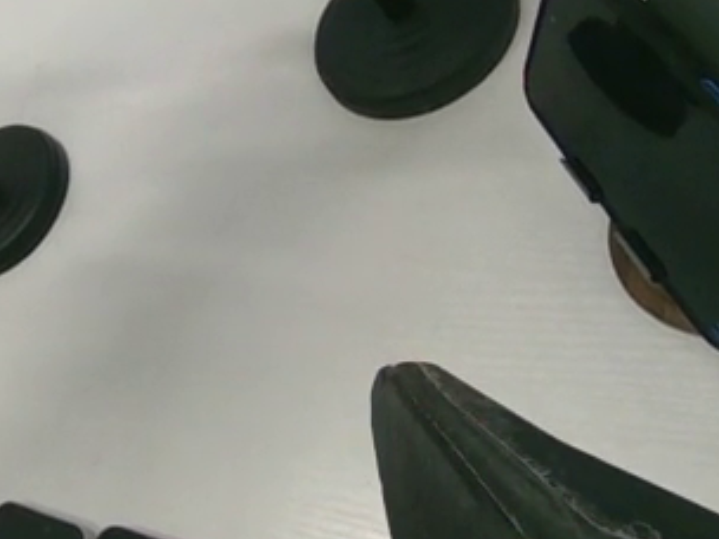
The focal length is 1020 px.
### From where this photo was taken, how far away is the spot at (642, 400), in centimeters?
about 43.6 cm

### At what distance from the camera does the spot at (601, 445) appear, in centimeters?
about 43.4 cm

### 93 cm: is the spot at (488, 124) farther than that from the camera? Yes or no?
no

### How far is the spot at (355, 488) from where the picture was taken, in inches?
about 18.3 in

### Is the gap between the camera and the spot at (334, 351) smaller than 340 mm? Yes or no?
no

